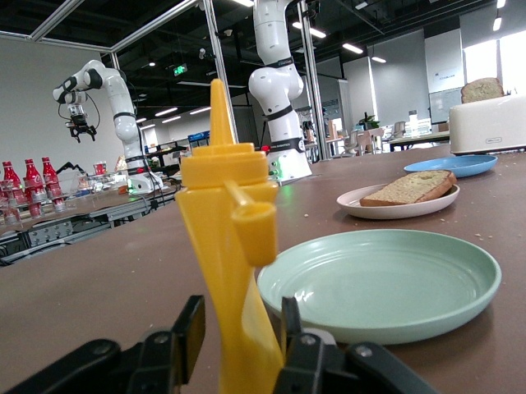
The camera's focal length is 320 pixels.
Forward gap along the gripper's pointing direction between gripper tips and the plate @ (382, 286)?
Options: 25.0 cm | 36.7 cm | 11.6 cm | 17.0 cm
11.6 cm
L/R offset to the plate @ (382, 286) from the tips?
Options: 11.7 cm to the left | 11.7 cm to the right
11.7 cm to the right
